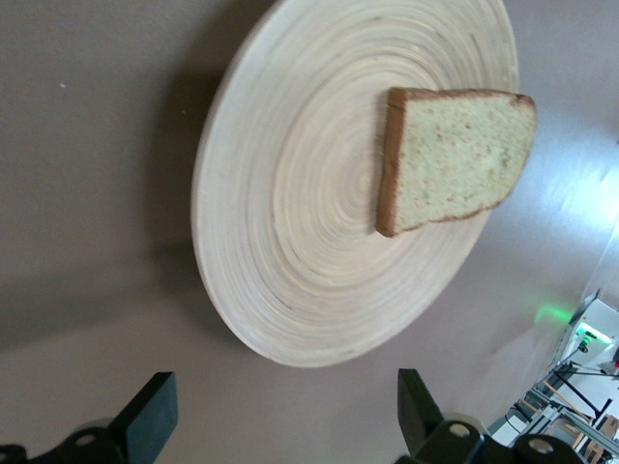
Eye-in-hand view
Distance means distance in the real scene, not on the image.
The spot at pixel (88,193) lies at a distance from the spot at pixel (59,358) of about 10.1 cm.
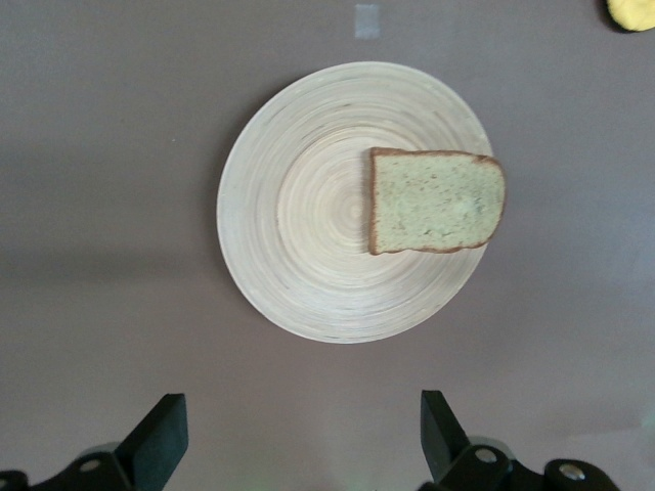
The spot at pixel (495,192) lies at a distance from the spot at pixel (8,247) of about 49.1 cm.
